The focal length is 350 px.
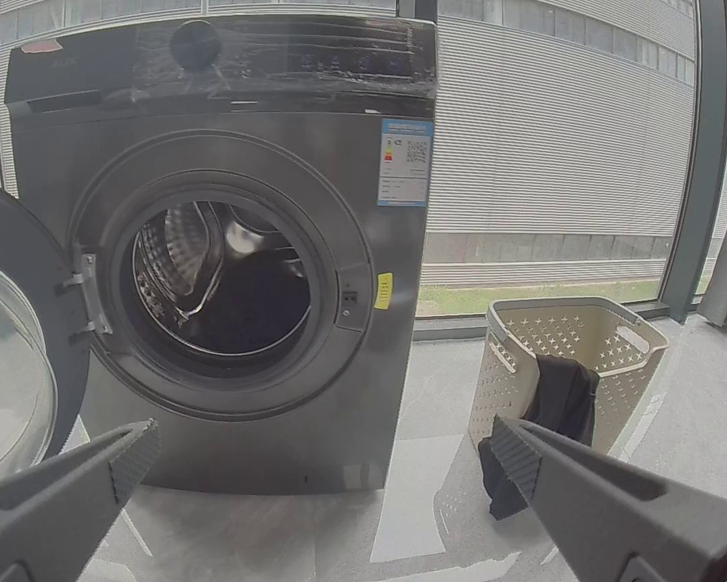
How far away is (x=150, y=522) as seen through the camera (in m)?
0.556

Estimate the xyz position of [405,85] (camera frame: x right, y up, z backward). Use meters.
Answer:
(0.055, 0.242, -0.377)

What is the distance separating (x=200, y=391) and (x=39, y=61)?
54.4 cm

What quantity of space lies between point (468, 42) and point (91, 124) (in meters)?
1.064

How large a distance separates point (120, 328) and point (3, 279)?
199 mm

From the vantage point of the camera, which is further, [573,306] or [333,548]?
[573,306]

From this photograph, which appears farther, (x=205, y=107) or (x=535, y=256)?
(x=535, y=256)

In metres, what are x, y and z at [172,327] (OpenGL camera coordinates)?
(-0.324, -0.070, -0.551)

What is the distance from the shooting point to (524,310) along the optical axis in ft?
2.671

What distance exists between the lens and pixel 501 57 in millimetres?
959

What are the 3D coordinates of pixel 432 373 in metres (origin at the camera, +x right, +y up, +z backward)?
(0.218, -0.261, -1.113)

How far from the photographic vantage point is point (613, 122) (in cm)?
112.7

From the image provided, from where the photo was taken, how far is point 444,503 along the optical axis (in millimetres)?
694

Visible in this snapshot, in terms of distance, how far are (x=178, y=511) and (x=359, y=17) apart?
0.899 m

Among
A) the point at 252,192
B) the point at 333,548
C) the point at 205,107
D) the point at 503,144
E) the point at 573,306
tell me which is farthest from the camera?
the point at 503,144

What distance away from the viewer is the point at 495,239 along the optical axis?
1.235 meters

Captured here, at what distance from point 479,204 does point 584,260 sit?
58.9 centimetres

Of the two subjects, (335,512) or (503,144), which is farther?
(503,144)

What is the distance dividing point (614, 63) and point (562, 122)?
36.3cm

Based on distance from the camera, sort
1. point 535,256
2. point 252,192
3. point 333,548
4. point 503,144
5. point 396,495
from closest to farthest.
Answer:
1. point 252,192
2. point 333,548
3. point 396,495
4. point 503,144
5. point 535,256

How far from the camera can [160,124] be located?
1.151 ft

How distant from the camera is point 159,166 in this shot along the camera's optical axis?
376 millimetres

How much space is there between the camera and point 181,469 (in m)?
0.599
